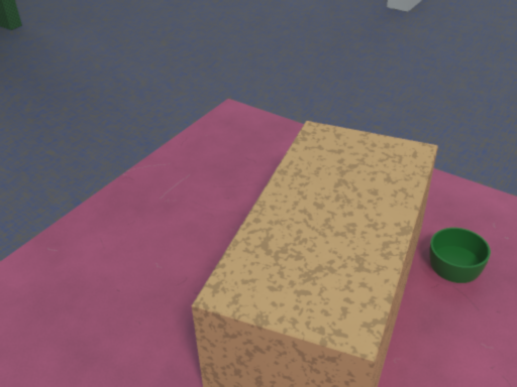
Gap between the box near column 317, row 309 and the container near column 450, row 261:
0.3 inches
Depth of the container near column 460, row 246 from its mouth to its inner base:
0.5 inches
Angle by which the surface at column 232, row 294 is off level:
0 deg
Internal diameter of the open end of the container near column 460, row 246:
1.3 inches
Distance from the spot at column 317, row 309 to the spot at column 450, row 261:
5.7 inches
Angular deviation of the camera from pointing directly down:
51 deg
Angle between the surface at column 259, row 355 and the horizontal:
90 deg
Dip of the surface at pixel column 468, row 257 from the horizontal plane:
1 deg
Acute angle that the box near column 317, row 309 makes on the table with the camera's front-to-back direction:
23 deg
